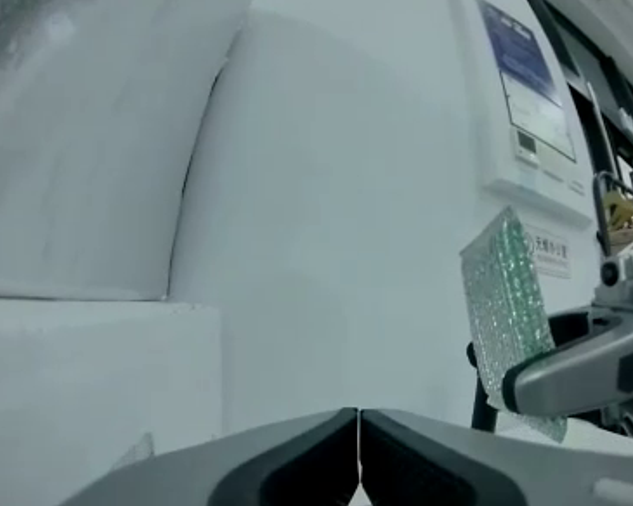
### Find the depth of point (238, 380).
about 14.0 inches

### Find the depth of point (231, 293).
about 15.0 inches

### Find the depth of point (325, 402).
about 14.5 inches

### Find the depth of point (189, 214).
about 15.5 inches

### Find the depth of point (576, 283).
about 20.1 inches

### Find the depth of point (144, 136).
about 9.8 inches

